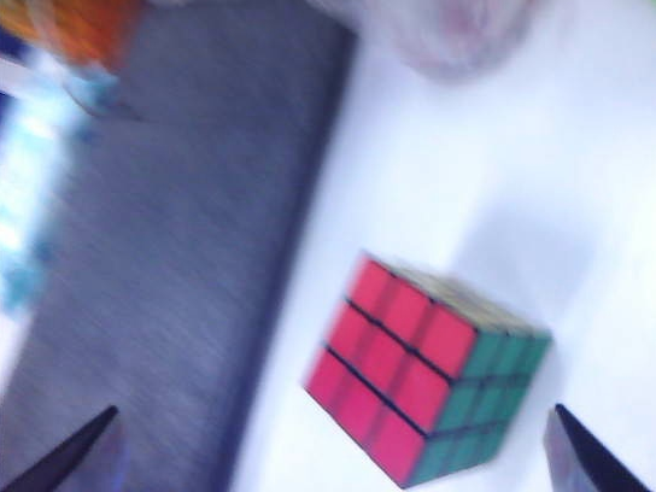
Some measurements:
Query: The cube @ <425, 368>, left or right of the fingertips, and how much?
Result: Right 20 millimeters
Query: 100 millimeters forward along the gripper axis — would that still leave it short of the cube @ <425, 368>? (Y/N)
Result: N
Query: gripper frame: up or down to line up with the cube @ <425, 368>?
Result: Down
